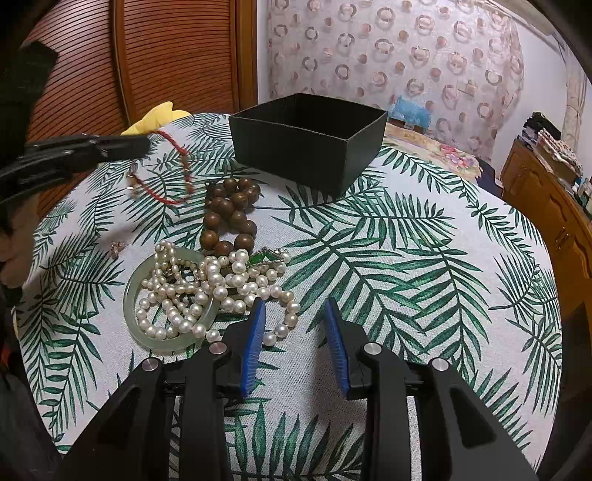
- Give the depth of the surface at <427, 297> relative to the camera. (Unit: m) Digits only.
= 0.131
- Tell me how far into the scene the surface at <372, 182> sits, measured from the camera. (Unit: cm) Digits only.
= 21.3
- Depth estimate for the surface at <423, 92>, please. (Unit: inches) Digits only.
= 51.7
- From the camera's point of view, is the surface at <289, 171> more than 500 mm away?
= Nope.
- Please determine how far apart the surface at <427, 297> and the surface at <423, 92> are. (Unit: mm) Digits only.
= 2019
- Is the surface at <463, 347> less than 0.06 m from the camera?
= Nope.
